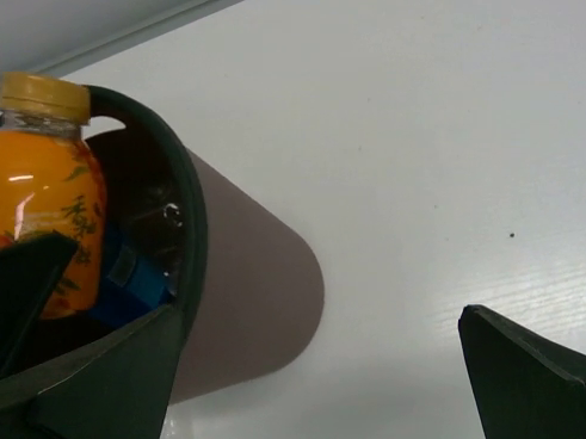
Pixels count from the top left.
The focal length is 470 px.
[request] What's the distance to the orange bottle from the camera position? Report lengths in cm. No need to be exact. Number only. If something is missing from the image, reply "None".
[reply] 23
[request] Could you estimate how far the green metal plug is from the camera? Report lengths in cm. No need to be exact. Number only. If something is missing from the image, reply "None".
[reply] None
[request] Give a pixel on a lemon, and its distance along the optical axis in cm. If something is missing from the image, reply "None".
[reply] None
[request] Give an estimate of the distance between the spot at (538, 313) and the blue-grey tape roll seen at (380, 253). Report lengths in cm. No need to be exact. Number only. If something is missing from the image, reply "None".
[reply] None
